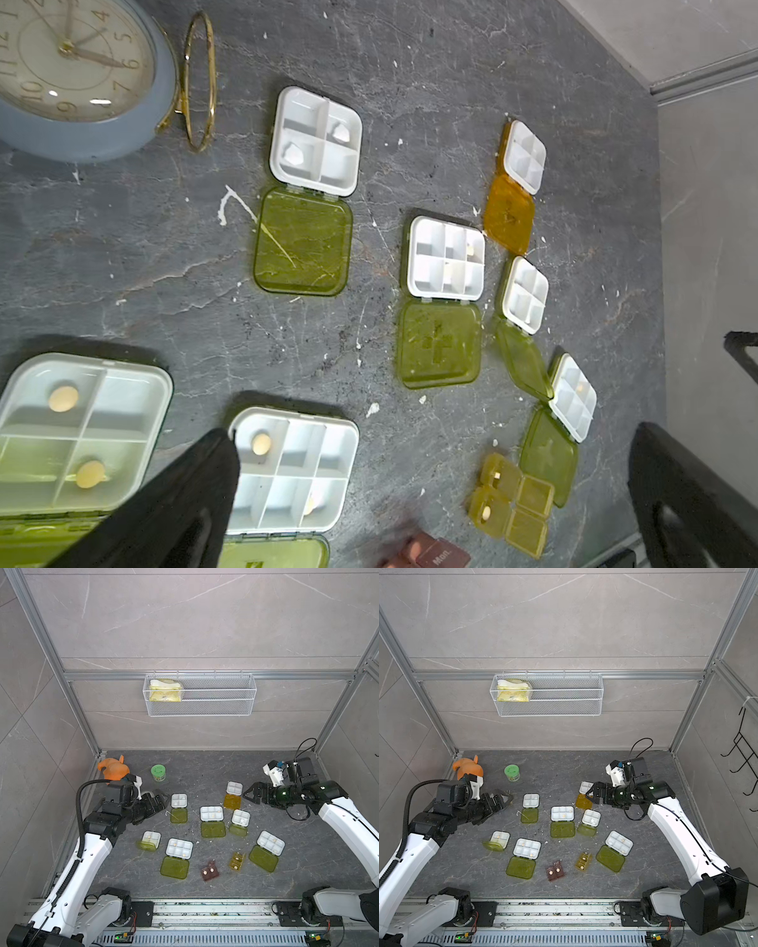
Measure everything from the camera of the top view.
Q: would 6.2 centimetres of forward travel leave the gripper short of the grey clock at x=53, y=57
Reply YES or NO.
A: YES.
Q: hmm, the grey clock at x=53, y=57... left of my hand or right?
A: My answer: left.
